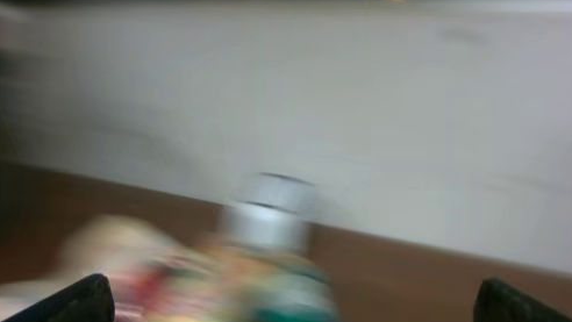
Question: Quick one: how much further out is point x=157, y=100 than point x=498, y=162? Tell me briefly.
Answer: Around 22.5 cm deeper.

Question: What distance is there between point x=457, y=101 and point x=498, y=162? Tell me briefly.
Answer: Approximately 11.0 cm.

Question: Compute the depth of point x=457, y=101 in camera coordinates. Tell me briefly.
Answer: Around 56.3 cm.

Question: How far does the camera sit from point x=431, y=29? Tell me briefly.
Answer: It's 55.5 cm away.

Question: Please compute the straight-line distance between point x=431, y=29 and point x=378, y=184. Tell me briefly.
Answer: 25.8 cm or so.

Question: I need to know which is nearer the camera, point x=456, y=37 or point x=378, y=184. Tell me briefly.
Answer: Point x=456, y=37 is nearer.

